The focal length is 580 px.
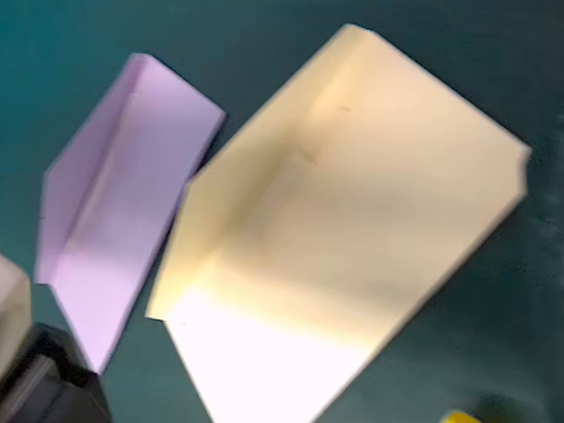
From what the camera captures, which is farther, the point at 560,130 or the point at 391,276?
the point at 391,276

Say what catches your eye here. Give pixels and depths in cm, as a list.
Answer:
- cream envelope [334, 231]: 33.8 cm

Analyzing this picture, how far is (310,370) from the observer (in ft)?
1.103

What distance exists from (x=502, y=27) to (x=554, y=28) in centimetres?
2.1

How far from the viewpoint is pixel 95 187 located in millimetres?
485

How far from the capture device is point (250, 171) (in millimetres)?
349

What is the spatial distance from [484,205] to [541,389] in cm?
7.2

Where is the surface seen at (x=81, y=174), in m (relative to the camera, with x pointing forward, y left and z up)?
(0.474, 0.171, 0.030)

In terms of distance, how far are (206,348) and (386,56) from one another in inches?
7.72

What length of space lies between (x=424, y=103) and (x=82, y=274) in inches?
11.98

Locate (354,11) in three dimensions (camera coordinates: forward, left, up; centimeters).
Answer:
(35.0, -3.8, 10.8)

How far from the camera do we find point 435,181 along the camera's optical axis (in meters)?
0.308

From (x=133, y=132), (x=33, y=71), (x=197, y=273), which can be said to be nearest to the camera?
(x=197, y=273)

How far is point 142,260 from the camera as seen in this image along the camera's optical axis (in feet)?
1.423

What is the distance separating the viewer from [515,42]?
297mm

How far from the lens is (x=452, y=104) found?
12.16 inches

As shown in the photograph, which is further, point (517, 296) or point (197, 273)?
point (197, 273)

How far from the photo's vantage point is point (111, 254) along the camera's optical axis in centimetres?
46.0
